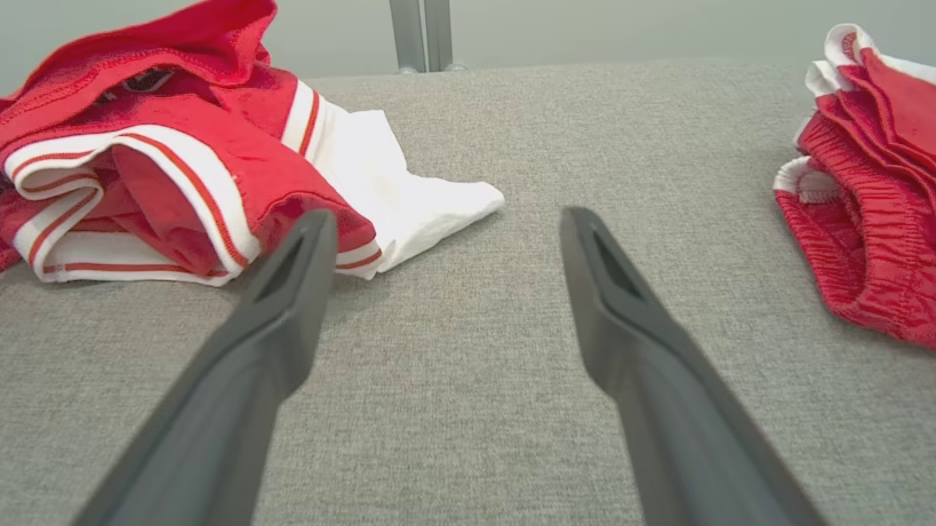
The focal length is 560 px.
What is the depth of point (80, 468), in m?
0.195
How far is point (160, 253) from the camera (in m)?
0.262
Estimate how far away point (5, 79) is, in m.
0.787
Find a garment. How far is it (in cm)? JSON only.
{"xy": [150, 164], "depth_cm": 22.1}
